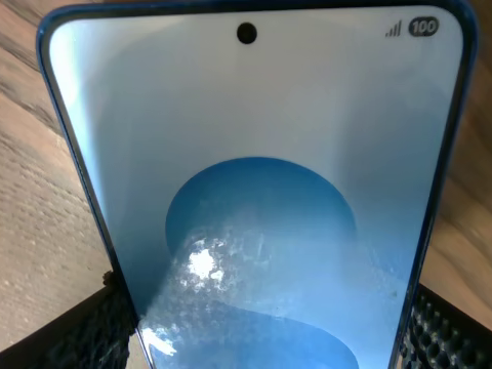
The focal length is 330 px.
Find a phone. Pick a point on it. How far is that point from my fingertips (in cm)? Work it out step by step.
Where the fingertips would meet: pixel (264, 302), depth ≈ 9.5 cm
Phone: pixel (255, 154), depth ≈ 6.8 cm
Ahead = object depth - fingertip depth = 6.8 - 9.5 = -2.7 cm
Right of the fingertips ≈ -0.2 cm
Down from the fingertips ≈ -4.0 cm
Straight-line distance = √(ahead² + right² + down²) = √((-2.7)² + (-0.2)² + (-4.0)²) = 4.8 cm
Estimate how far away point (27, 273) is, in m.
0.12
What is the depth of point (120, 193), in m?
0.07
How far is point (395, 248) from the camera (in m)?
0.08
